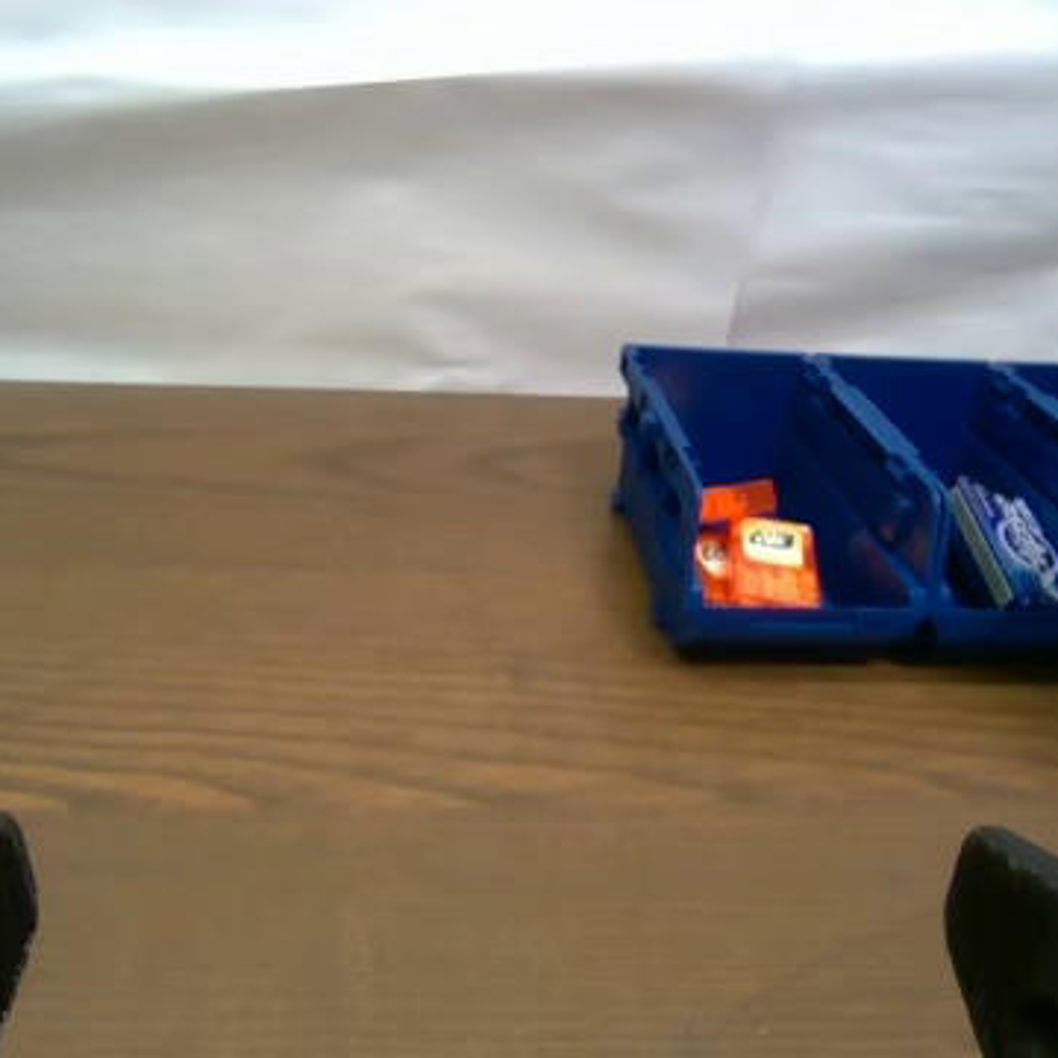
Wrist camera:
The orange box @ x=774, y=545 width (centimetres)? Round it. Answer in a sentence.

A grasp on the orange box @ x=774, y=545 requires a jaw opening of about 4 cm.

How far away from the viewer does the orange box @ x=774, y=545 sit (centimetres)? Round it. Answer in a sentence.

The orange box @ x=774, y=545 has a depth from the camera of 41 cm.

